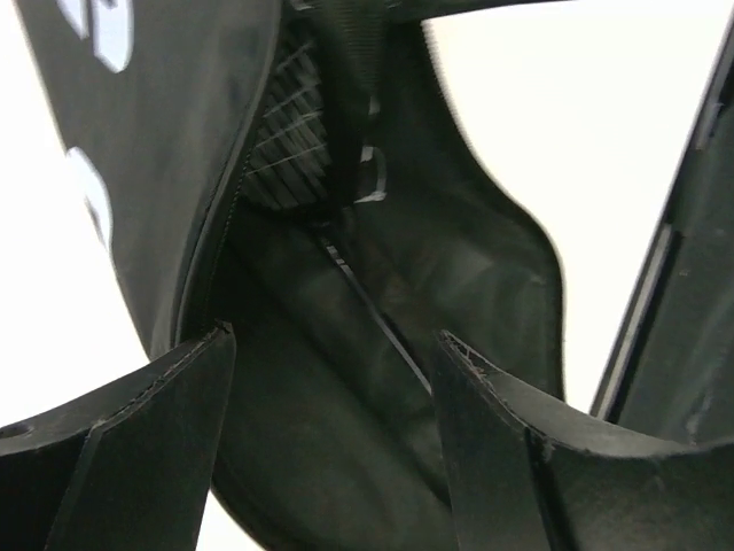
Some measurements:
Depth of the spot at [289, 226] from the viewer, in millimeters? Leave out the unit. 304
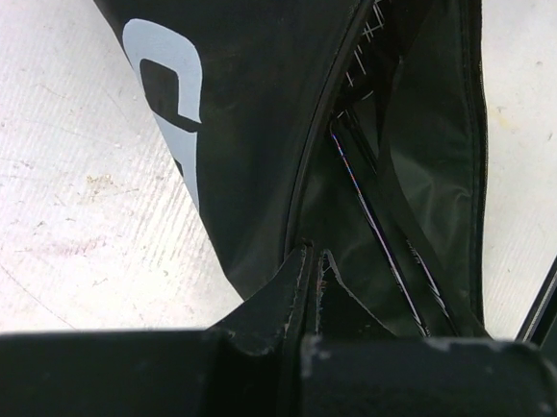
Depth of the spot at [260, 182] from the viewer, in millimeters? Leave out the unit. 174
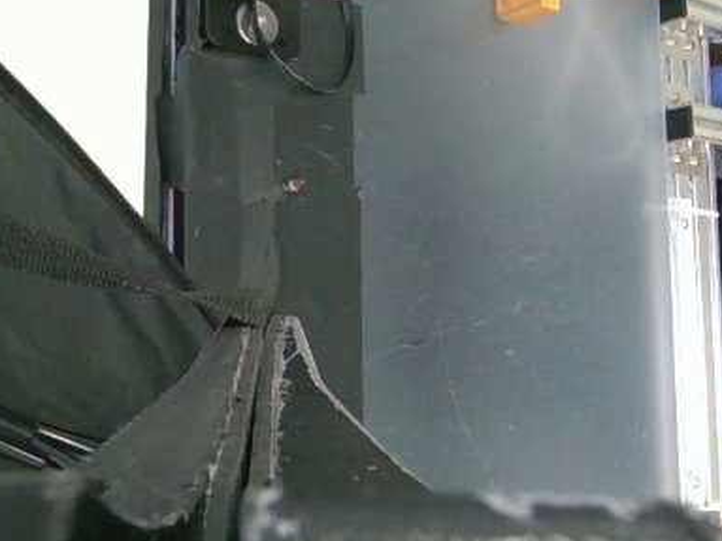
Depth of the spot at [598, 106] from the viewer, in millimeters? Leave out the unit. 742
